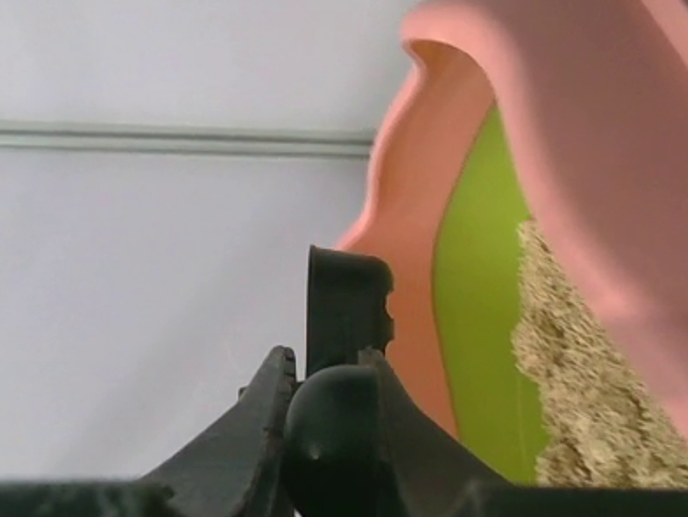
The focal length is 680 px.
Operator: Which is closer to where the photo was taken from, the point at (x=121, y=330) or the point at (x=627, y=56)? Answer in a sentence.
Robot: Of the point at (x=121, y=330) and the point at (x=627, y=56), nearest the camera position is the point at (x=627, y=56).
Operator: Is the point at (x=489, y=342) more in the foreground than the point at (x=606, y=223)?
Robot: nope
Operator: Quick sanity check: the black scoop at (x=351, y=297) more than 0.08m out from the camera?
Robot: yep
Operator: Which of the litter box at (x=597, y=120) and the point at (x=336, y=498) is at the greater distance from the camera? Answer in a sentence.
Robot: Seen from the camera, of the litter box at (x=597, y=120) and the point at (x=336, y=498) the further one is the litter box at (x=597, y=120).
